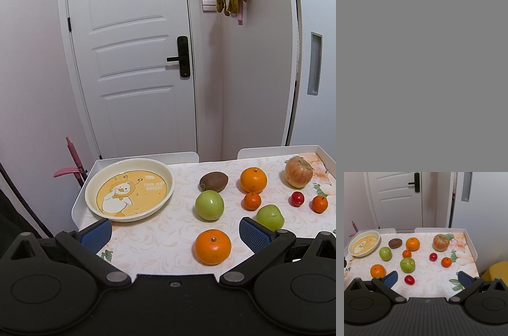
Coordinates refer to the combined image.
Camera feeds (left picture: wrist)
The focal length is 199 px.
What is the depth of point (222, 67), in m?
1.125
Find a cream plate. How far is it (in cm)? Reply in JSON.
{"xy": [130, 190], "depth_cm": 45.2}
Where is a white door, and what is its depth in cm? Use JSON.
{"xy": [135, 78], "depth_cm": 116.9}
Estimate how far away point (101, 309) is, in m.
0.044
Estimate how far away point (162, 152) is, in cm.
152.4
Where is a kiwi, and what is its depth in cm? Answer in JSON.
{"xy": [213, 181], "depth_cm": 41.4}
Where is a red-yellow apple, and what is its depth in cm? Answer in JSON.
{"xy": [298, 171], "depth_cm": 38.3}
